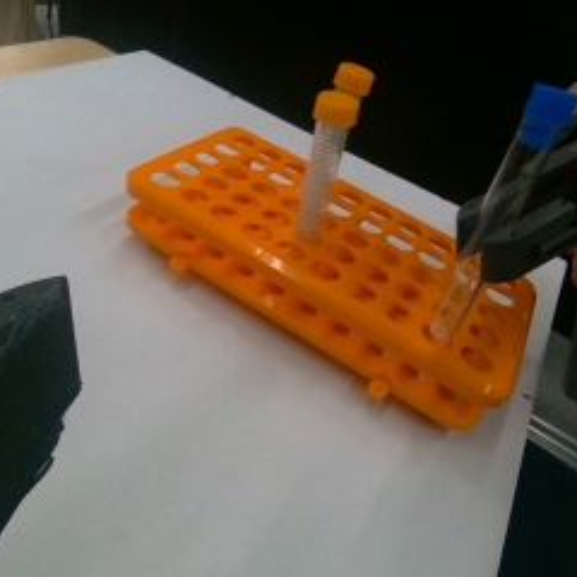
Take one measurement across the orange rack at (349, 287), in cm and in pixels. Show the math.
Actual size ≈ 24.1 cm
Edges: (141, 166), (516, 377)
Size in pixels = √((516 − 141)² + (377 − 166)²) = 430 px
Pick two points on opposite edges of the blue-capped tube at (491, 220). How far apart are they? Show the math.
Actual size ≈ 12.1 cm
Edges: (435, 334), (558, 89)
Size in pixels = √((558 − 435)² + (334 − 89)²) = 274 px
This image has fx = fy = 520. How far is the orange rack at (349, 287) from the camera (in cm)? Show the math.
Distance = focal length × actual size ÷ size in pixels = 520 × 24.1 ÷ 430 = 29.1 cm
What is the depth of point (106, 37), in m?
1.37
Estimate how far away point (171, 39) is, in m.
1.34
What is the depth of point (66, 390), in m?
0.09
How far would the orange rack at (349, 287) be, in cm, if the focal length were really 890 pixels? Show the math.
Distance = focal length × actual size ÷ size in pixels = 890 × 24.1 ÷ 430 = 49.9 cm
